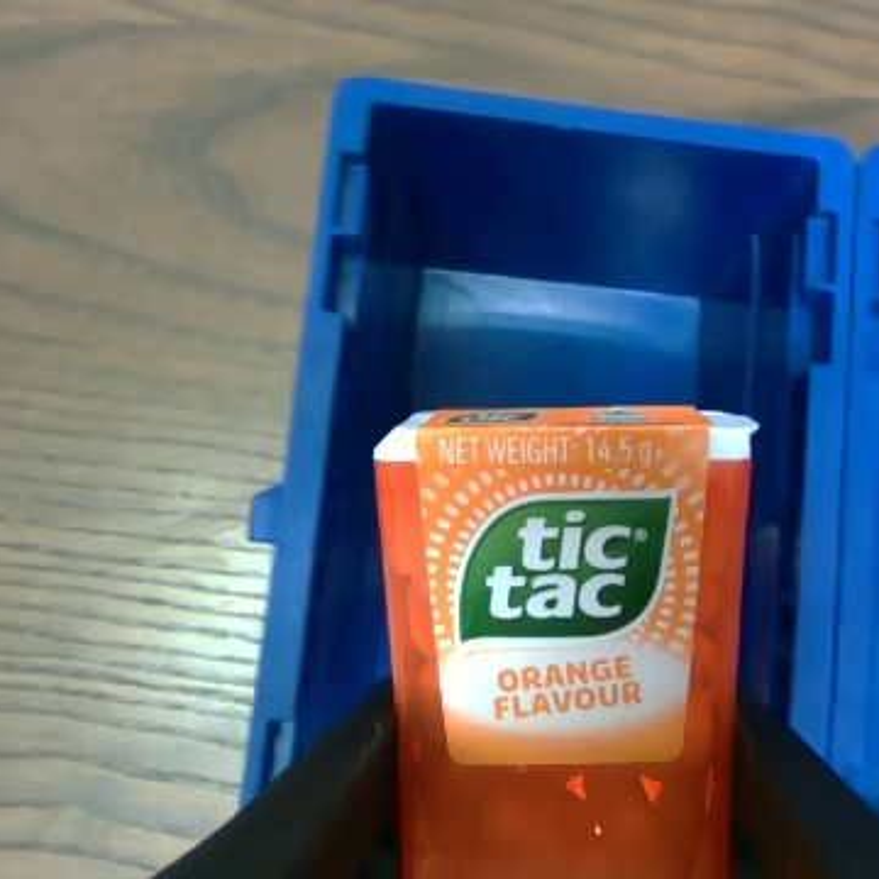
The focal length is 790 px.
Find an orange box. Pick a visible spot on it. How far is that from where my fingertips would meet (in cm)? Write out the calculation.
Where the fingertips would meet: at (551, 734), depth ≈ 9.6 cm
Orange box: at (562, 511), depth ≈ 7.8 cm
Ahead = object depth - fingertip depth = 7.8 - 9.6 = -1.8 cm
Right of the fingertips ≈ 0.1 cm
Down from the fingertips ≈ -2.9 cm
Distance = √(ahead² + right² + down²) = √((-1.8)² + 0.1² + (-2.9)²) = 3.4 cm
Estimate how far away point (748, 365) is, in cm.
17.8
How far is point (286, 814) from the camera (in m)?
0.07
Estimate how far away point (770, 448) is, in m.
0.16
